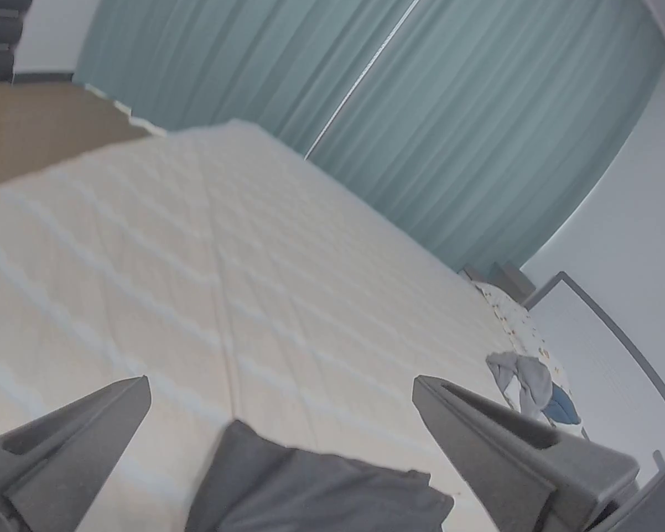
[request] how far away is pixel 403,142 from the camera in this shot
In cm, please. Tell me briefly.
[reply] The distance from the camera to pixel 403,142 is 148.7 cm.
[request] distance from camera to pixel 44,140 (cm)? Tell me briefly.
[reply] The range from the camera to pixel 44,140 is 75.0 cm.
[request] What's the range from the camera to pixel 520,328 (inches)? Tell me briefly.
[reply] The camera is separated from pixel 520,328 by 51.3 in.
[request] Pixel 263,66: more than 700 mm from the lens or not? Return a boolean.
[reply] True
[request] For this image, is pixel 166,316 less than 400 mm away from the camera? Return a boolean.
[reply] True
